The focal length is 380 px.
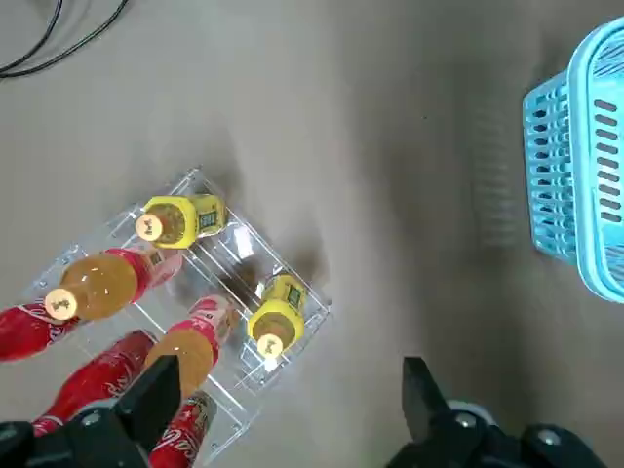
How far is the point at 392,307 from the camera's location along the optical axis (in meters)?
0.629

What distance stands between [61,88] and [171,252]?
0.335 metres

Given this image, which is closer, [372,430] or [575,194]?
[575,194]

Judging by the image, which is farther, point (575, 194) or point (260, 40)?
point (260, 40)

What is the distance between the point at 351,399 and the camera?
2.140 ft

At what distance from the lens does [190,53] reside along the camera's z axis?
57.7 cm

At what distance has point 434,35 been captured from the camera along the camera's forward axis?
57.0 centimetres

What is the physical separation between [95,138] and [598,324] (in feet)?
2.886

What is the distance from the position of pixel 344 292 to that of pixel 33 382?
0.564 metres

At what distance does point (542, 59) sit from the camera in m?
0.573

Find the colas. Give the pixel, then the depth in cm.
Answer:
(97, 374), 37.0 cm

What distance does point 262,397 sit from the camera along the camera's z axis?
2.142 feet

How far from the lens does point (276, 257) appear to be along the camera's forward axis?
2.028 ft

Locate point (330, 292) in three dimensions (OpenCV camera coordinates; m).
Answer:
(0.027, 0.087, 0.626)

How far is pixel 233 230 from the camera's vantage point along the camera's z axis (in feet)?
2.012

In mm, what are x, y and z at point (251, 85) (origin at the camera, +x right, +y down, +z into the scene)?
(-97, -238, 582)

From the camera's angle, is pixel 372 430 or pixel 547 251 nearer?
pixel 547 251

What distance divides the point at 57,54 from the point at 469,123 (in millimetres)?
648
